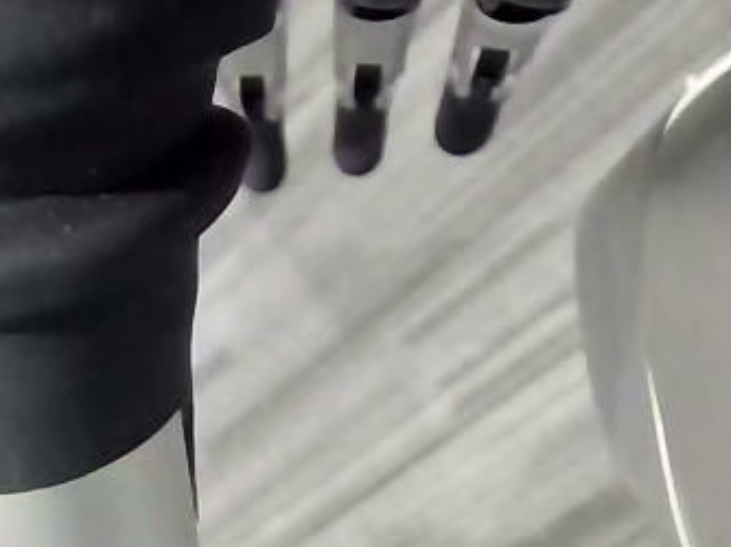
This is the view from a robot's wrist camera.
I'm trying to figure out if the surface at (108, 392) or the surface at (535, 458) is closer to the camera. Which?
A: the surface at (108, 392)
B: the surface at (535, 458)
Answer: A
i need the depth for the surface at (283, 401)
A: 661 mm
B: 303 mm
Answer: A
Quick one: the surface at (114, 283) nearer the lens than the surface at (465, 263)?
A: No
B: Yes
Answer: B
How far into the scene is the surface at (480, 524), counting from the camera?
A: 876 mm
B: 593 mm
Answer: B
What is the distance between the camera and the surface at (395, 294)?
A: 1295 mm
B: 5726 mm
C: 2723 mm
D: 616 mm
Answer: D
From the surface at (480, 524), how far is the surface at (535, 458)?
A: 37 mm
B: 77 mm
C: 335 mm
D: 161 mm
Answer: B
